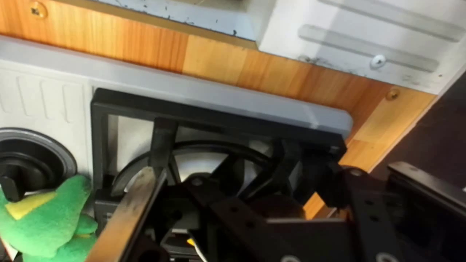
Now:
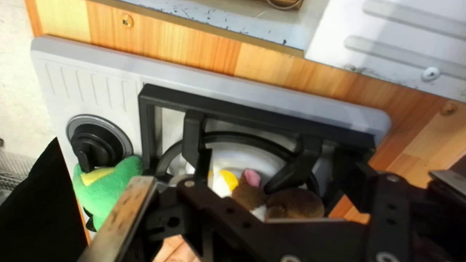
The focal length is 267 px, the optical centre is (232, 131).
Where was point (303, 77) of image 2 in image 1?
[258, 71]
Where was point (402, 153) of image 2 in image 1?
[352, 139]
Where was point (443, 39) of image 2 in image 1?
[389, 27]
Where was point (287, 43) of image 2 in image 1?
[237, 34]
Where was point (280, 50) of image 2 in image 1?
[233, 42]
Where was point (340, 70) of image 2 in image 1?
[295, 62]
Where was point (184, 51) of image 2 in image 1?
[120, 45]
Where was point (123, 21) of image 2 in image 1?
[33, 10]
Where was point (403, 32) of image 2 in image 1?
[353, 21]
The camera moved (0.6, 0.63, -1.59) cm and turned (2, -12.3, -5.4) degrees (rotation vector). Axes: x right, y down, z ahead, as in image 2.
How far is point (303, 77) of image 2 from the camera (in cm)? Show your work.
Same point in image 1: (258, 71)
Lens distortion: small
Corrected for the turn = (258, 71) rotated by (-2, 12.3, 5.4) degrees = (323, 84)
Disparity in x = 323 - 303 = 20 px
Pixels from centre = 323 - 232 = 91 px
Depth = (focal length × move right - pixels from centre × move ahead) / disparity = (267 × 0.6 - 91 × (-1.59)) / 20 = (160.2 - (-144.69)) / 20 = 304.89 / 20 = 15.2 cm
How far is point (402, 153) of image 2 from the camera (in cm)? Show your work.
Same point in image 1: (352, 139)
Lens distortion: small
Corrected for the turn = (352, 139) rotated by (-2, 12.3, 5.4) degrees = (428, 166)
Disparity in x = 428 - 402 = 26 px
Pixels from centre = 428 - 232 = 196 px
Depth = (focal length × move right - pixels from centre × move ahead) / disparity = (267 × 0.6 - 196 × (-1.59)) / 26 = (160.2 - (-311.64)) / 26 = 471.84 / 26 = 18.1 cm
